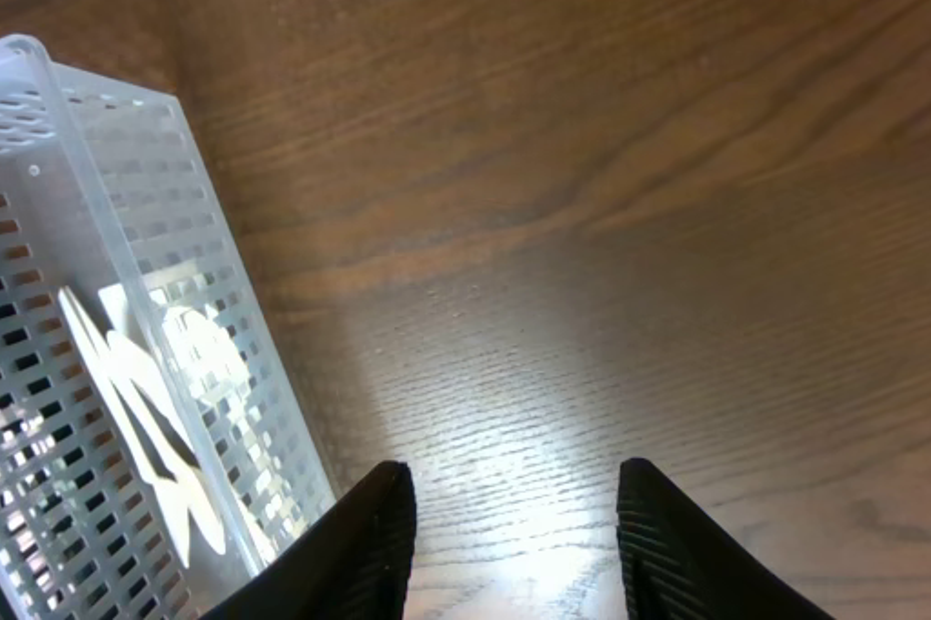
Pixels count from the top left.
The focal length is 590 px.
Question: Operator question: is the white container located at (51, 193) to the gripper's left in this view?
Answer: Yes

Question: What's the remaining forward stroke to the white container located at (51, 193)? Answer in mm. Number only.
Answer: 227

